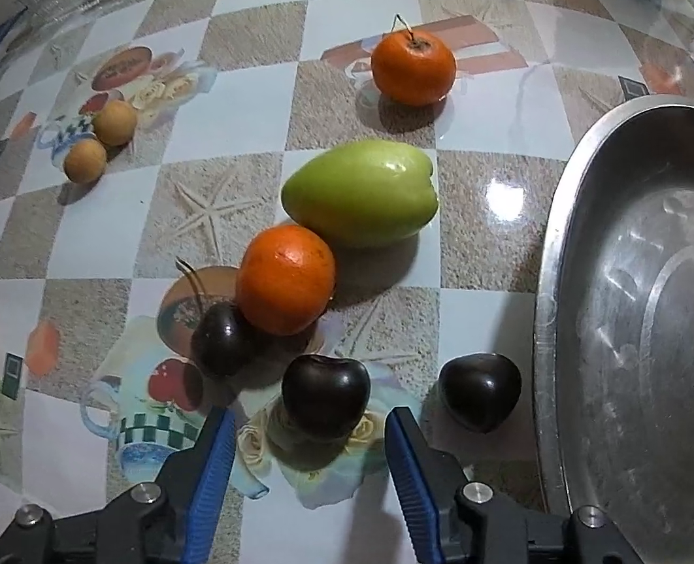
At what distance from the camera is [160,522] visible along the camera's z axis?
6.0cm

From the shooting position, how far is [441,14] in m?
0.19

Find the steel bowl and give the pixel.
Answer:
(628,179)

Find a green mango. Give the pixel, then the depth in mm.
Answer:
(361, 202), 126 mm

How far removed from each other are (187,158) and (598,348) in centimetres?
20.2

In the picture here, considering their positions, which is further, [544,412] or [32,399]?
[32,399]

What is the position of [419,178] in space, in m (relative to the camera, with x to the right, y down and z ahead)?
(0.024, -0.034, 0.126)

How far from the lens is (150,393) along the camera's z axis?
0.487 feet

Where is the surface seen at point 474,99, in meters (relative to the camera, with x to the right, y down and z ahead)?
(0.061, -0.087, 0.170)

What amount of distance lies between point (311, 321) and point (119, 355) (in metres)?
0.10

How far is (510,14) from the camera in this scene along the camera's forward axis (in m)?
0.18

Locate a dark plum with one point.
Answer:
(324, 393)

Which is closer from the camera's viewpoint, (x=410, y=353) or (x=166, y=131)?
(x=410, y=353)

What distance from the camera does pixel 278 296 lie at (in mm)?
122

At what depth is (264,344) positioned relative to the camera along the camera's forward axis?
149 millimetres

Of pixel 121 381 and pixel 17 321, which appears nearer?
pixel 121 381

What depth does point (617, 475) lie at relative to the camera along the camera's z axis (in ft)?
0.38

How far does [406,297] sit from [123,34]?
0.29 meters

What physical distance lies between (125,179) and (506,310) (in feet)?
0.64

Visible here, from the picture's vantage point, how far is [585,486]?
0.11 m
